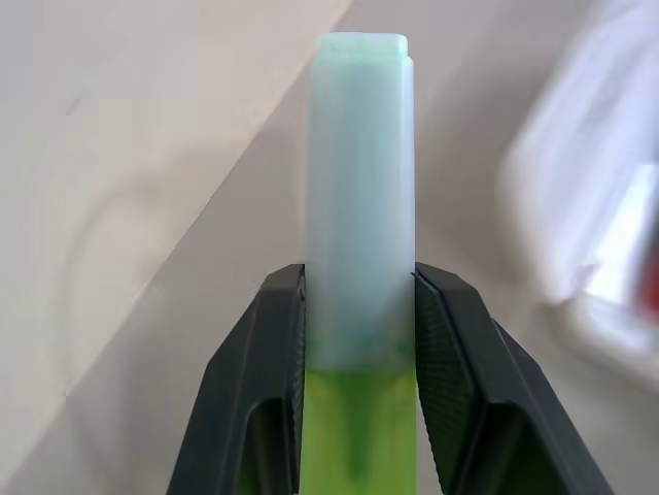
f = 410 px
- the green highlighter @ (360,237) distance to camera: 0.087 meters.
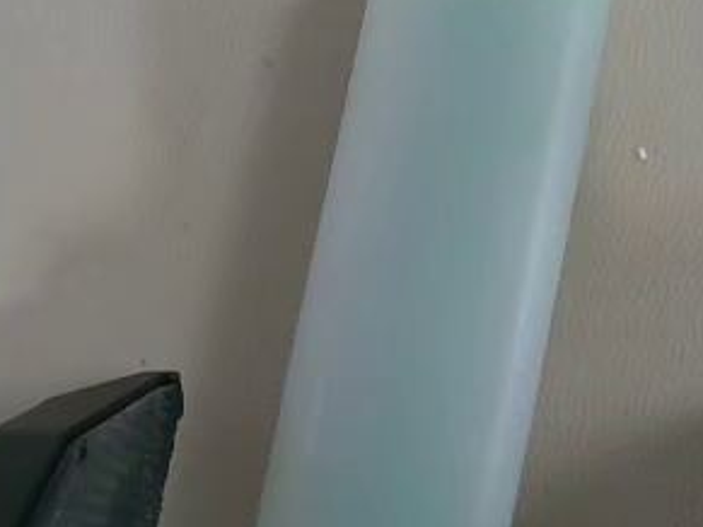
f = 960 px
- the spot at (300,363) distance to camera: 0.092 meters.
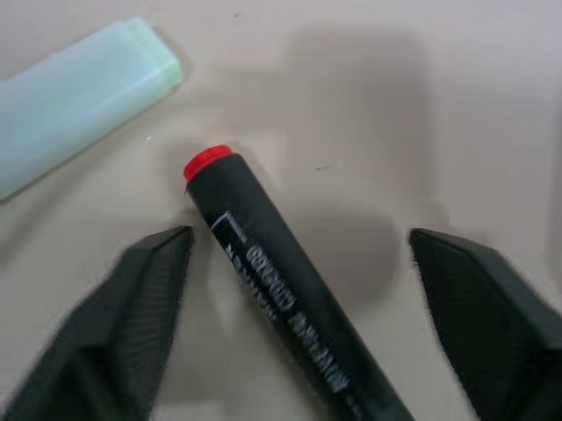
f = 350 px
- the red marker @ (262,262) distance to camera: 0.089 meters.
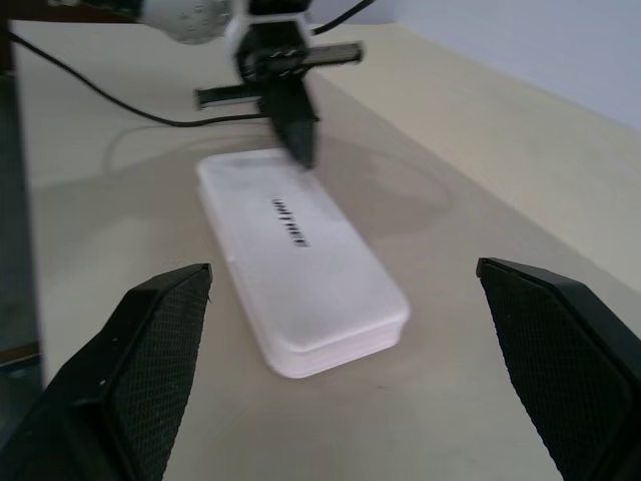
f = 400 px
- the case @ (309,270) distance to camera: 0.232 meters.
